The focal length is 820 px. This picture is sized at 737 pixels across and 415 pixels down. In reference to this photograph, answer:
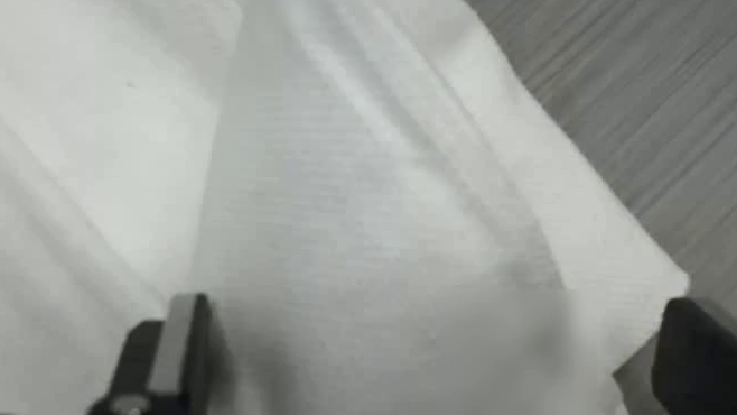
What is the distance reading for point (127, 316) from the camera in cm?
17.9

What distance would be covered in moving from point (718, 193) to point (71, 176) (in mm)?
168

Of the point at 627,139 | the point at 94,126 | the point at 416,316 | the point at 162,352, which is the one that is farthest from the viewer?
the point at 627,139

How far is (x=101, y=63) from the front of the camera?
185 mm

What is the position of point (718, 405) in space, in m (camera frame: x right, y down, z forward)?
(0.059, 0.034, 0.146)

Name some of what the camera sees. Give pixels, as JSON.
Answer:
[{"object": "cloth", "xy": [364, 197]}]

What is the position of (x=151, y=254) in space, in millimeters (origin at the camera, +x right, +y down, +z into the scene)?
(-50, 11, 184)

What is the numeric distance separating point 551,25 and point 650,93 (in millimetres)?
32

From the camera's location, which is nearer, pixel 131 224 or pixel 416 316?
pixel 416 316

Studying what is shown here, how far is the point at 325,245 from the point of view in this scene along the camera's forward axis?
0.502 ft

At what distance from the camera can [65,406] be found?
0.174 meters

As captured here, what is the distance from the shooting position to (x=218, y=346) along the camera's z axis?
165 millimetres

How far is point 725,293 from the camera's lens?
0.232 meters

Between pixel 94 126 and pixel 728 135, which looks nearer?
pixel 94 126

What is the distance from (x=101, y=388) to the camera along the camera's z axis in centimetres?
17.7

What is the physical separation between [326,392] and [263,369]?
1.4 cm

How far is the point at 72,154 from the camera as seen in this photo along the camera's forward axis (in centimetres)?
18.2

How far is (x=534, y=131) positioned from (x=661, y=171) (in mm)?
42
